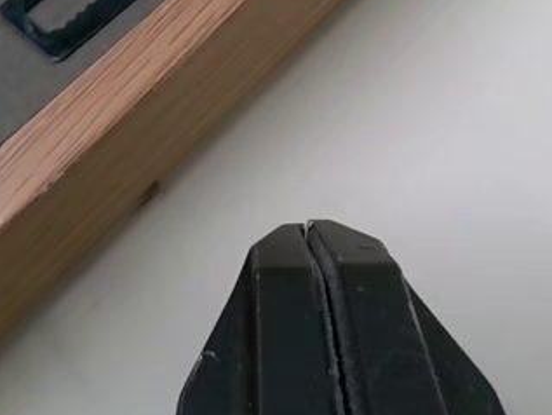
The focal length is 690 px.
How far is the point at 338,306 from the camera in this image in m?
0.070

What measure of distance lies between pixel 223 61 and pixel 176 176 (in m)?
0.021

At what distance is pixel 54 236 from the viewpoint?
0.098 metres

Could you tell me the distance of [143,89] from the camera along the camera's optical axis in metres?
0.095

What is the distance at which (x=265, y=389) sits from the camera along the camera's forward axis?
0.063 metres

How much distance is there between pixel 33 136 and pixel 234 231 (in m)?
0.034

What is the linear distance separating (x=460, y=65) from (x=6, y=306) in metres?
0.087

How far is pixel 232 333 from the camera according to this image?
0.071 meters

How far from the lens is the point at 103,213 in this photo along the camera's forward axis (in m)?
0.104

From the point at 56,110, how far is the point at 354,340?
0.179 ft

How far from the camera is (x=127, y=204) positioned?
10.8 cm

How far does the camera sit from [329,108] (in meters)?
0.120

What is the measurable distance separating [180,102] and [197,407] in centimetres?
5.3

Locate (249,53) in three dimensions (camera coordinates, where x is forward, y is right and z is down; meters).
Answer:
(0.113, -0.004, -0.026)

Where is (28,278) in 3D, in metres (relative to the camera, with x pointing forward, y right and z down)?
(0.099, -0.036, 0.010)

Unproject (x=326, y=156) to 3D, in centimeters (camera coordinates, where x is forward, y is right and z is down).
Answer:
(11.6, 0.8, -0.9)

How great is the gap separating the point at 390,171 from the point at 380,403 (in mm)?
59

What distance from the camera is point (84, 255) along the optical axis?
0.349 feet
